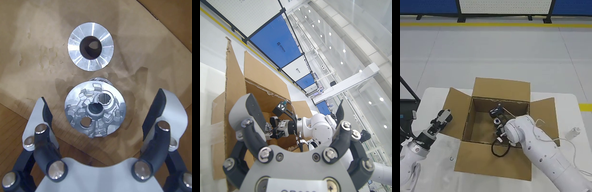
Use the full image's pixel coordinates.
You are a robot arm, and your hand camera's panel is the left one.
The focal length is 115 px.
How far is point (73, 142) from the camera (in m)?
0.186
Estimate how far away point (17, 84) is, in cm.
15.9
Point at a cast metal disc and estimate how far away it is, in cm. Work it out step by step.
Location: (94, 113)
Edges: (69, 122), (121, 94)
Apparent size = √((121 − 69)² + (122 − 94)²) = 59 px
True size ≈ 5.4 cm
Distance = focal length × true size / apparent size = 115 × 5.4 / 59 = 10.5 cm
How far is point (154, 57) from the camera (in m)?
0.142
